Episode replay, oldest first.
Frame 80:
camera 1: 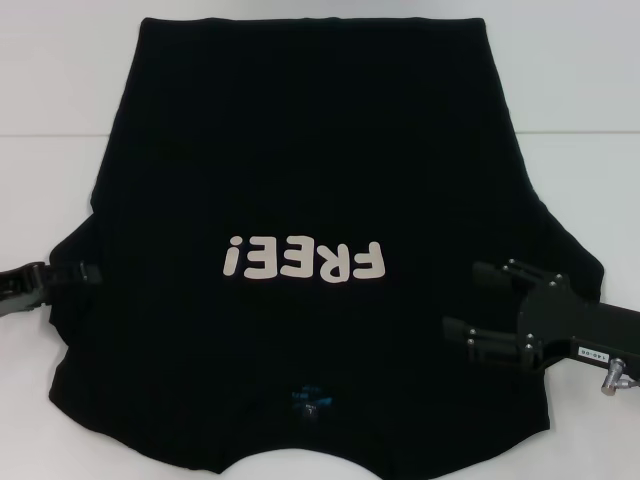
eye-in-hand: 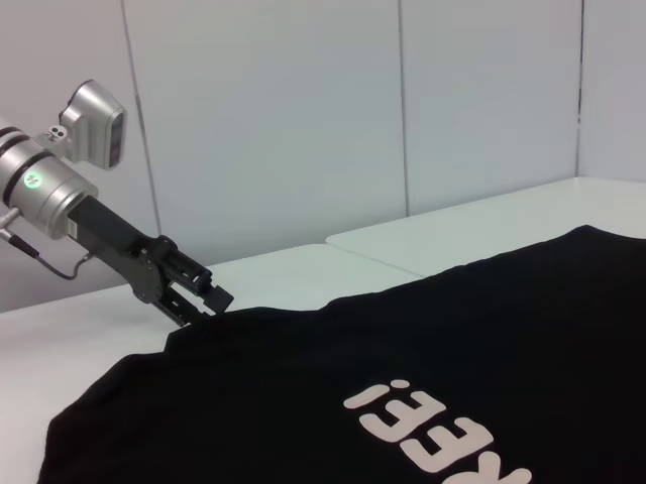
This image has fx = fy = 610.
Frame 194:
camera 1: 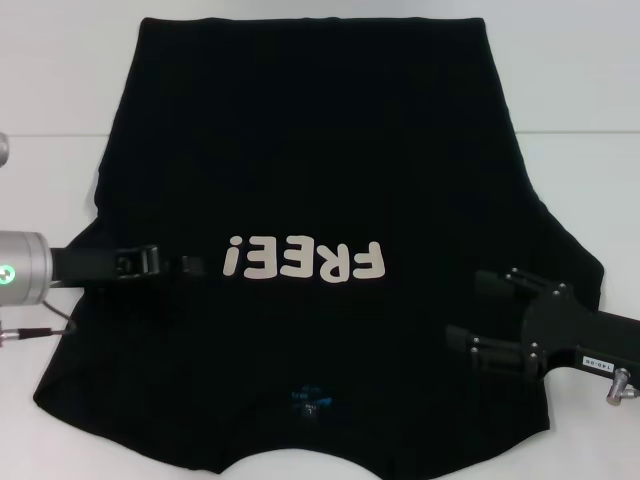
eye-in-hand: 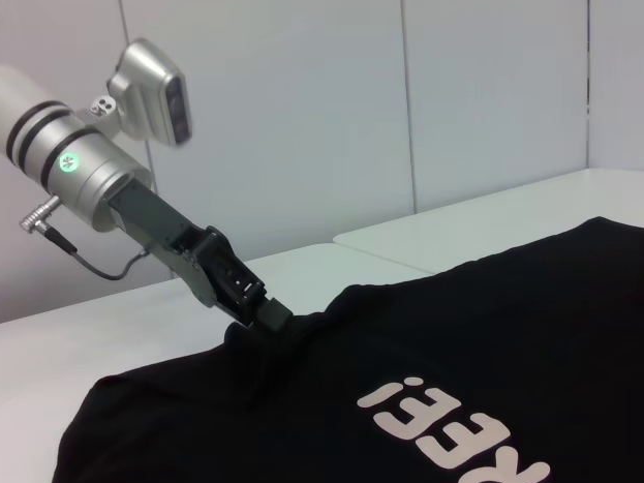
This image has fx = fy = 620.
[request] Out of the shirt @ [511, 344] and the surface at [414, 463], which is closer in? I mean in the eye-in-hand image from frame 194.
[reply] The surface at [414, 463]
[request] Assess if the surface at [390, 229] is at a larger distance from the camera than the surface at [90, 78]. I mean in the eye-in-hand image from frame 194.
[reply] Yes
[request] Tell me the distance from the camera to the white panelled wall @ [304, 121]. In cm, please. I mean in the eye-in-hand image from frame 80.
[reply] 89.2 cm
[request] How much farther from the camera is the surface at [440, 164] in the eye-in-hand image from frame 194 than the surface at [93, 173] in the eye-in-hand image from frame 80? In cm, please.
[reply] 23.3 cm
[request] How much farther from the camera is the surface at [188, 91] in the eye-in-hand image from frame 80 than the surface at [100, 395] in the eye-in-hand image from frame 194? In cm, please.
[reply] 33.1 cm
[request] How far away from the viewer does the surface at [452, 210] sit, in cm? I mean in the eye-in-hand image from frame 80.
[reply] 100.4 cm
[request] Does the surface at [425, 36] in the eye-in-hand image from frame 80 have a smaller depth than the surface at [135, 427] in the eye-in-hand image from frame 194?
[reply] No
